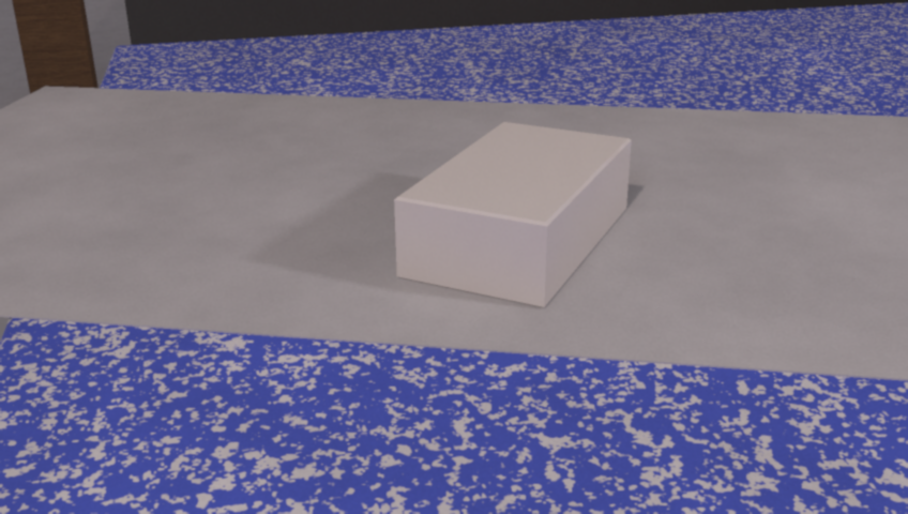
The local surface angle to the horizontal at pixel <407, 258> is 90 degrees.
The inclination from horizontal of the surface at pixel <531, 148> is 0 degrees.
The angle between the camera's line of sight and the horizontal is 25 degrees.
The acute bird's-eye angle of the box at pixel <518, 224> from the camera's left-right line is 65 degrees.
